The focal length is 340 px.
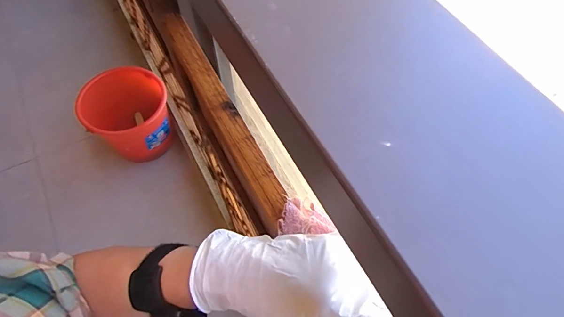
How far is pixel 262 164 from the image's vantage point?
1.043 ft

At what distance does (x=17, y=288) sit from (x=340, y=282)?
242 millimetres

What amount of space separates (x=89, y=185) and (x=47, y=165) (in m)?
0.22

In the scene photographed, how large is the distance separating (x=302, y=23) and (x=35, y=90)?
1375 millimetres

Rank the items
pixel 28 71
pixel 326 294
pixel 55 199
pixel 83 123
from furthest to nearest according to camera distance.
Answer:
1. pixel 28 71
2. pixel 55 199
3. pixel 83 123
4. pixel 326 294

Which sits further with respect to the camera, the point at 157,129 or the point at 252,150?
the point at 157,129

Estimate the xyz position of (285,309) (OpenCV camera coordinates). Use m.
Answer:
(0.002, 0.097, 0.219)

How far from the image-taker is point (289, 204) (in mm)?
295

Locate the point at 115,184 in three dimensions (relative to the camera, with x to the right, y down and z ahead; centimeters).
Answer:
(-73.3, 11.7, 152.1)

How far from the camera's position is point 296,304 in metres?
0.22

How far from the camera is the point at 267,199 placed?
30.8cm

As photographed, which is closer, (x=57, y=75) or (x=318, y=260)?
(x=318, y=260)

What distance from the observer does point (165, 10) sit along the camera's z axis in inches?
16.44

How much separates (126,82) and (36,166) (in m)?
0.60

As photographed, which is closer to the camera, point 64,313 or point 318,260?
point 318,260

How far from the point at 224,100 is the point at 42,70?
189.1 cm

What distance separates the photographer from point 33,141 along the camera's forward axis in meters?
1.61

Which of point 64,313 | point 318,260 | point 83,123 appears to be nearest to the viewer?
point 318,260

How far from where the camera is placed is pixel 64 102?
170.3 cm

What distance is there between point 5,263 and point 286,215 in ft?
0.68

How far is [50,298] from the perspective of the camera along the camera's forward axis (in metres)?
0.27

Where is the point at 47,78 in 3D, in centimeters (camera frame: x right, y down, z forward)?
(-118.9, -40.3, 176.3)

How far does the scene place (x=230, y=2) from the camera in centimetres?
122.4
